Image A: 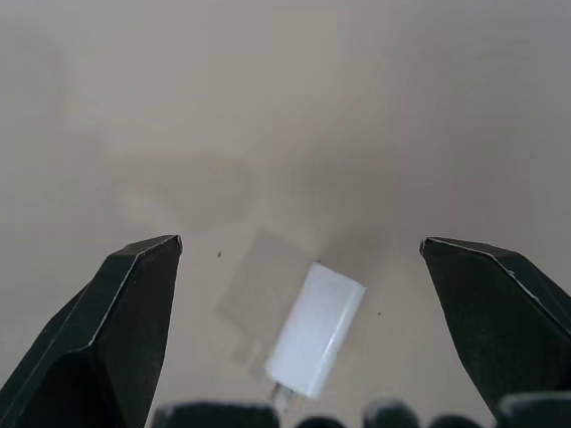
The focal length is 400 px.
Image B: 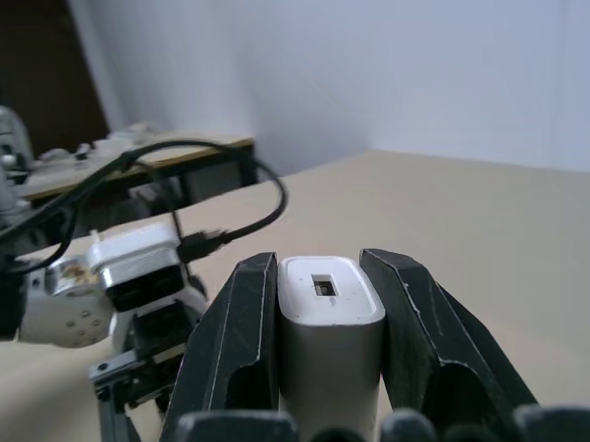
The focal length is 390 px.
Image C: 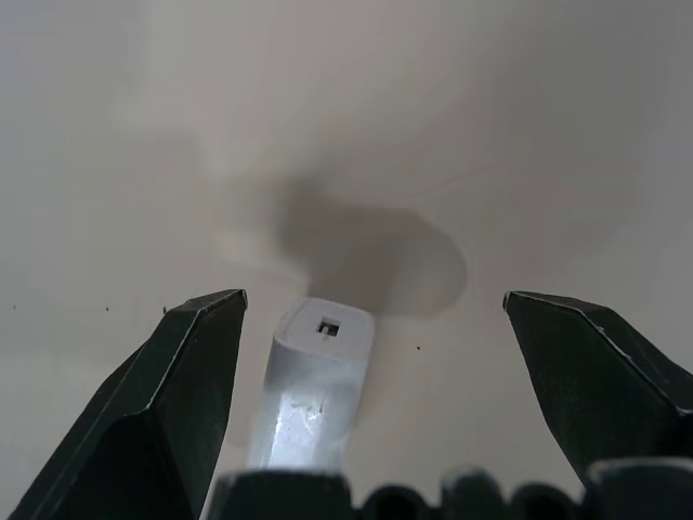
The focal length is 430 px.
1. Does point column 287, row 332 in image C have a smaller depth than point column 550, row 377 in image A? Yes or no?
no
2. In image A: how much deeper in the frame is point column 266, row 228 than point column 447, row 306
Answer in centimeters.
8.6 cm
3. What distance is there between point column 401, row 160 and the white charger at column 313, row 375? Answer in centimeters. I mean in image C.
6.1 cm
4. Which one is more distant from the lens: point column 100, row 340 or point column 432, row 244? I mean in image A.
point column 432, row 244
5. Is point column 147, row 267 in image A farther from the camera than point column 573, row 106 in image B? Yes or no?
no
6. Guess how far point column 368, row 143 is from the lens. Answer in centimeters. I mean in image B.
96.8 cm
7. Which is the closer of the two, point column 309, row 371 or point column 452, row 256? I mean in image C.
point column 309, row 371
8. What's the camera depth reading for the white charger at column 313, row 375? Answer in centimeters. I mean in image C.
10.1 cm
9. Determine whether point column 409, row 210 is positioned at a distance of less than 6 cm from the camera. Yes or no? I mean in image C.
no
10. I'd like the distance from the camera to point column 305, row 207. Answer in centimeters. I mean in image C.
12.1 cm
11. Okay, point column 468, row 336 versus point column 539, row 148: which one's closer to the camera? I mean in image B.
point column 468, row 336
